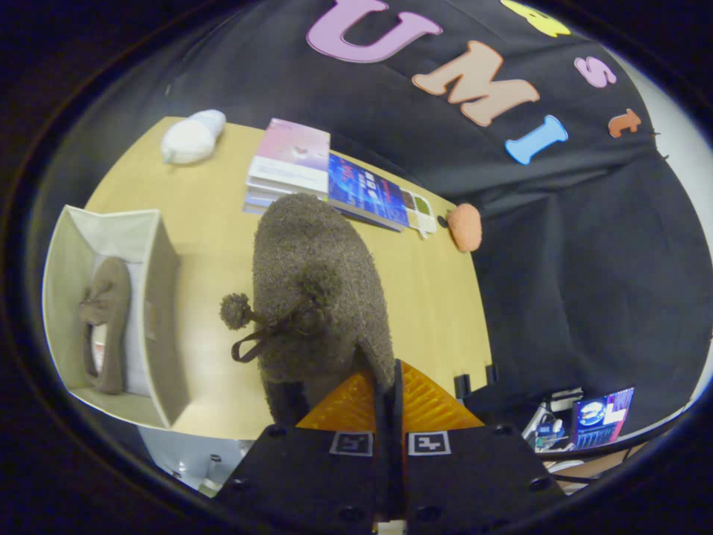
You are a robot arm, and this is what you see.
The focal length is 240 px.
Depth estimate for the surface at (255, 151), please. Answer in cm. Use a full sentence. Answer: The surface at (255, 151) lies at roughly 52.9 cm from the camera.
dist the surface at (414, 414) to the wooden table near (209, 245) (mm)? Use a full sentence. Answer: The real-world distance between the surface at (414, 414) and the wooden table near (209, 245) is approximately 417 mm.
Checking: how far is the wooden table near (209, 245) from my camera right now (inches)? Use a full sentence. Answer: The camera is separated from the wooden table near (209, 245) by 14.5 in.
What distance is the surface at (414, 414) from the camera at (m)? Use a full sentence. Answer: The surface at (414, 414) lies at roughly 0.081 m from the camera.
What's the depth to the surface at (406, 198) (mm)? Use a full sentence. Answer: Looking through the camera, the surface at (406, 198) is about 732 mm away.
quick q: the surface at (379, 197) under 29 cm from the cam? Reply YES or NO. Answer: NO
